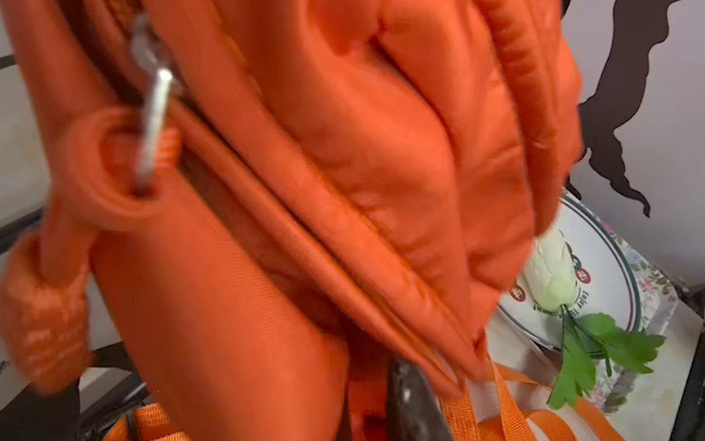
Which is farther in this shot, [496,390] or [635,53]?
[635,53]

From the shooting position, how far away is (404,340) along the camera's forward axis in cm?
9.3

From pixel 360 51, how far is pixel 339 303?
3.9 cm

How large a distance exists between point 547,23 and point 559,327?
19.28 inches

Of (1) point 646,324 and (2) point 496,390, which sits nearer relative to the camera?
(2) point 496,390

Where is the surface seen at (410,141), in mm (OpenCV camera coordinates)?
(9, -12, 77)

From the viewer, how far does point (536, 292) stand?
52.9cm

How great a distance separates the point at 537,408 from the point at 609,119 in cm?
37.2

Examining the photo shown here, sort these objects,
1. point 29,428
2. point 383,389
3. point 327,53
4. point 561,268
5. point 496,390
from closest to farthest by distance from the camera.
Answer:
point 327,53 < point 383,389 < point 29,428 < point 496,390 < point 561,268

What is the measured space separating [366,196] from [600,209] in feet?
2.390

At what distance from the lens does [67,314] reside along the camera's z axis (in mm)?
85

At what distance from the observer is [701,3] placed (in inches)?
20.80

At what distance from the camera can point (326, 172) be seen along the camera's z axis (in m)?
0.077

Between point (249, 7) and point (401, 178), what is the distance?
0.111 feet

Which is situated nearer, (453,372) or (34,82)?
(34,82)

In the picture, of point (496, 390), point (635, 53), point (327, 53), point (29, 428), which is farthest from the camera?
point (635, 53)

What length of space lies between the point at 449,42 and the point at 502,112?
0.022 meters

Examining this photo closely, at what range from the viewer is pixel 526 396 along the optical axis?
18.89 inches

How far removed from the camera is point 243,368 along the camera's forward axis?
7.7cm

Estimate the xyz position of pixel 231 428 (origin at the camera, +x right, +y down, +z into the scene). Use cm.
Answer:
(-1.8, 2.7, 7.7)

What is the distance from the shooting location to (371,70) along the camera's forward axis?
7.2 centimetres

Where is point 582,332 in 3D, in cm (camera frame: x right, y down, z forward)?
(22.1, 9.5, 51.5)

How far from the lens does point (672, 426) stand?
1.724 feet
